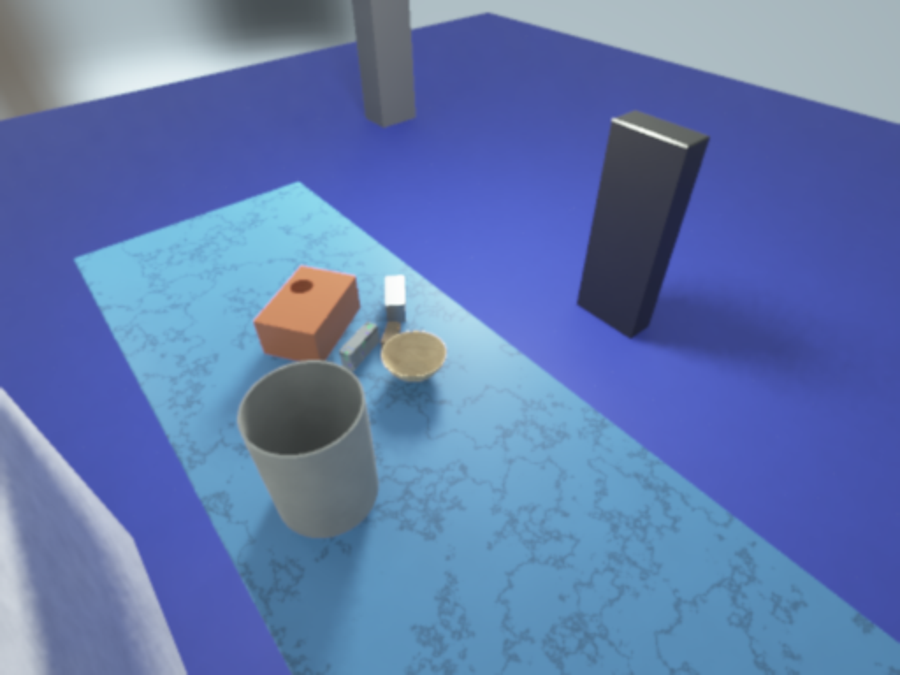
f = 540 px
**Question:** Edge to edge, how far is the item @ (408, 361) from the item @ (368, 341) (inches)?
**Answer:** 1.5

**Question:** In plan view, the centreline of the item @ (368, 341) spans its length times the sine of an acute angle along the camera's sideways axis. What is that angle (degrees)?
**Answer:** 28

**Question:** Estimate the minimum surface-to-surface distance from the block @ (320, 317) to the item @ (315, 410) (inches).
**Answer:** 6.3

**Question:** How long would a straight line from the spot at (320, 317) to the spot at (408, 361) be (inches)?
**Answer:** 6.0

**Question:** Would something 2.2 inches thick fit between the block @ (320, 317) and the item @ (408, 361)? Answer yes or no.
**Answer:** Yes

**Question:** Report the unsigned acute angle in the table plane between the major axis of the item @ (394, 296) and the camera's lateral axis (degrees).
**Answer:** 85

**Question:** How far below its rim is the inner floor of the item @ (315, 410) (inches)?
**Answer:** 6.4

